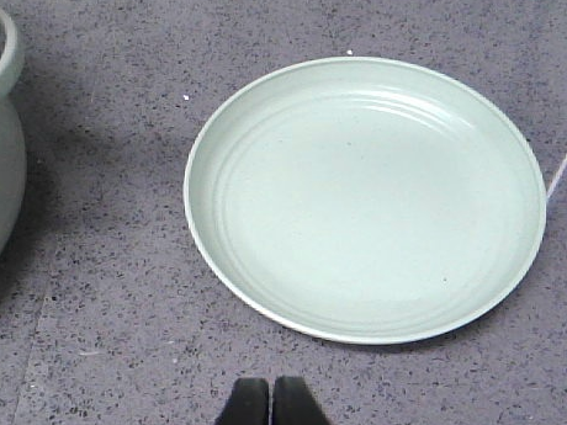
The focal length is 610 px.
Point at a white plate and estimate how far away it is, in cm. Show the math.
Location: (366, 202)
Edges: (185, 200), (544, 200)
Apparent size = 544 - 185 = 359 px
True size ~ 19.3 cm
Depth = focal length * true size / apparent size = 610 * 19.3 / 359 = 32.8 cm
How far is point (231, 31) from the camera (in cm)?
45.2
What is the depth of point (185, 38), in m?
0.450
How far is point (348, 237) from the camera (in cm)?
34.7
